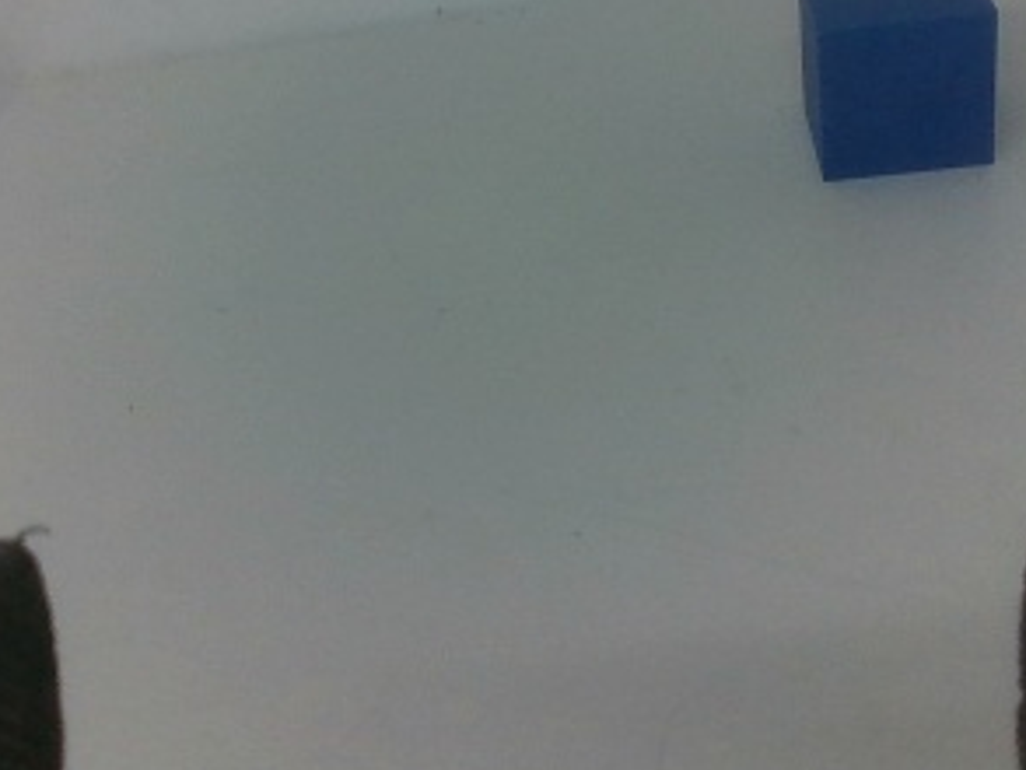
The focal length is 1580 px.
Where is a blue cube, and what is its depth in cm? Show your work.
Pixel: (901, 61)
Endpoints: (805, 73), (997, 52)
Size in the image = sqrt((997 - 805)**2 + (73 - 52)**2) = 193 px
Real size ~ 5.2 cm
Depth = focal length * real size / size in the image = 1580 * 5.2 / 193 = 42.6 cm
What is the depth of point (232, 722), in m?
0.34
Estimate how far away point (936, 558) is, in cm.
34.5
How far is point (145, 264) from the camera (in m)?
0.50
